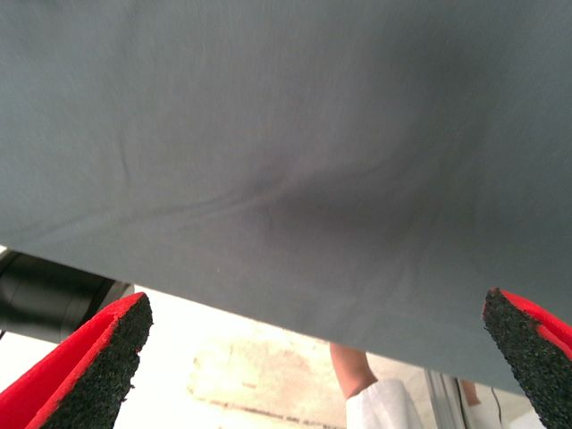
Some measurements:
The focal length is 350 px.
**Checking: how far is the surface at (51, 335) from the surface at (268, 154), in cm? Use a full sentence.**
Measured in 3D, the distance from the surface at (51, 335) to the surface at (268, 154) is 46 cm.

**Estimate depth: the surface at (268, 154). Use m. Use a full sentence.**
In this image, the depth of the surface at (268, 154) is roughly 0.16 m.

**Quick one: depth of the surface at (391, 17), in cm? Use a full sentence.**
The surface at (391, 17) has a depth from the camera of 12 cm.

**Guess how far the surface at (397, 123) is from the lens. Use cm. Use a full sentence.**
The depth of the surface at (397, 123) is 15 cm.

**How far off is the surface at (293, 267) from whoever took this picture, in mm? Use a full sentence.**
Looking through the camera, the surface at (293, 267) is about 202 mm away.

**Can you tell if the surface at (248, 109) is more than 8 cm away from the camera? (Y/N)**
Y

